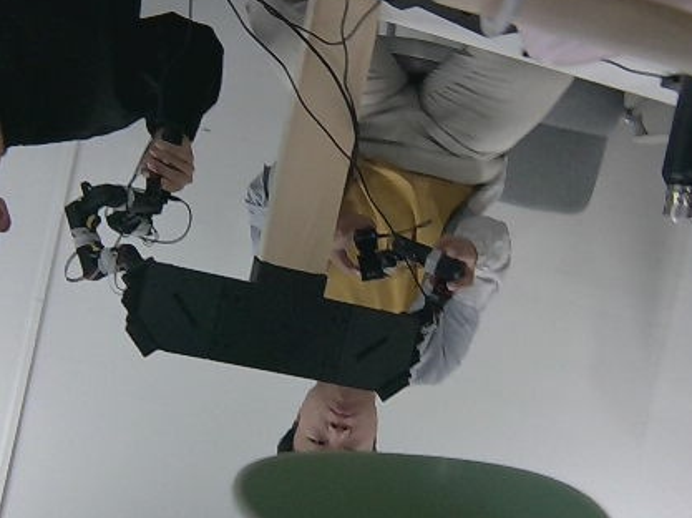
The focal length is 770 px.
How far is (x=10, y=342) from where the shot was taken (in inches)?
93.86

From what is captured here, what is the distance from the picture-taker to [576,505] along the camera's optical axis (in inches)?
6.89

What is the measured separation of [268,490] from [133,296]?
96.4cm

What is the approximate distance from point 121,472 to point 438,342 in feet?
4.56

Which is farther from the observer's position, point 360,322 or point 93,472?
point 93,472

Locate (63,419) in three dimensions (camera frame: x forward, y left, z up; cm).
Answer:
(243.1, 88.9, -50.5)

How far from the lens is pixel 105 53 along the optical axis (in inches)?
57.68

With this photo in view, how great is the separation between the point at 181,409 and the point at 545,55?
2.39 meters

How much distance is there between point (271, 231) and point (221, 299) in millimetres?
121

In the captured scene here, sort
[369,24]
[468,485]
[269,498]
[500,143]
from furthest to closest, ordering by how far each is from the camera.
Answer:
[500,143]
[369,24]
[468,485]
[269,498]

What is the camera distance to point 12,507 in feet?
7.95

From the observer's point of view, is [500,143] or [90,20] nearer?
[90,20]

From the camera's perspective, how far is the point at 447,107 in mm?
1567

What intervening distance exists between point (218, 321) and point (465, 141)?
0.74 meters

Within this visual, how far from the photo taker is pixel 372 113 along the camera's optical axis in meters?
1.61

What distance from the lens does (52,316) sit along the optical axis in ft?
7.89

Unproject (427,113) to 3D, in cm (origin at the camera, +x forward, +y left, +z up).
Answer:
(160.0, -16.8, 30.1)

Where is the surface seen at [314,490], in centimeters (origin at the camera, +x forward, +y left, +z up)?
(17.9, 0.7, -5.4)

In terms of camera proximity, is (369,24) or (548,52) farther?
(369,24)

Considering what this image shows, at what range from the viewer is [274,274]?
1.13 m

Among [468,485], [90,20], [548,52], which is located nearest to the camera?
[468,485]

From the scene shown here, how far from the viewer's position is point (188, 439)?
251.7 cm

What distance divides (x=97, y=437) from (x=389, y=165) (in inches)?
56.07
